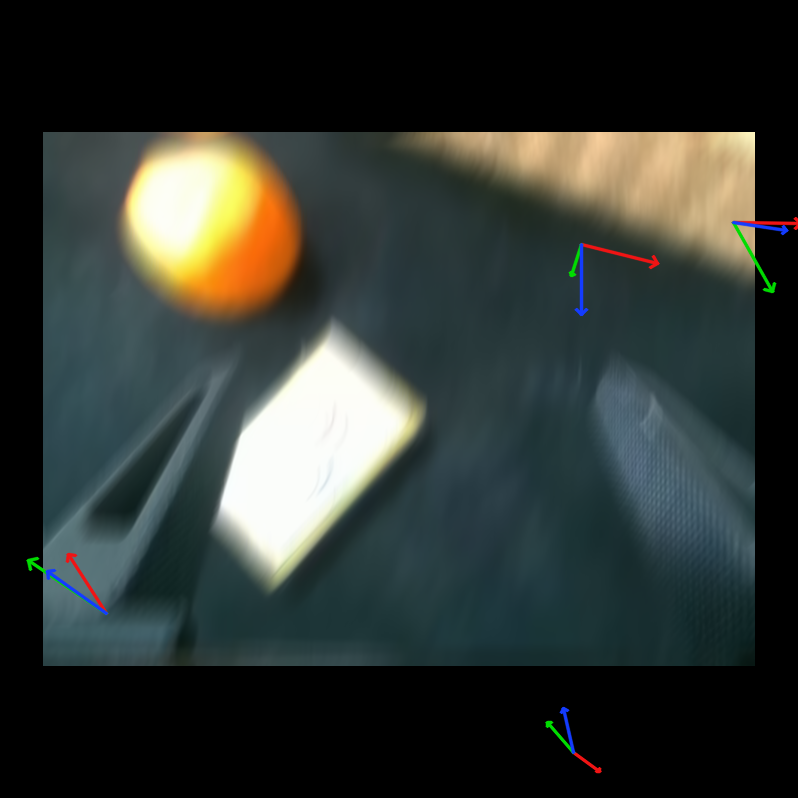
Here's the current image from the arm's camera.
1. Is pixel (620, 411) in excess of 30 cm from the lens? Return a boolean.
False
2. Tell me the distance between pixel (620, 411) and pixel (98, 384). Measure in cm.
26.1
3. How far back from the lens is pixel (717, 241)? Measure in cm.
22.5
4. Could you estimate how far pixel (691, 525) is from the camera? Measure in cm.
9.2
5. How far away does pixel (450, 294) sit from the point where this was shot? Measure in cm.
24.4
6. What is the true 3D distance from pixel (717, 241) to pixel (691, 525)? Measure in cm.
18.8
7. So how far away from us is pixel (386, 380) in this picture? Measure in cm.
23.9
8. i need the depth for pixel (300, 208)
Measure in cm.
26.6
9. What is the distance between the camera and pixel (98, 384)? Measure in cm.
25.9
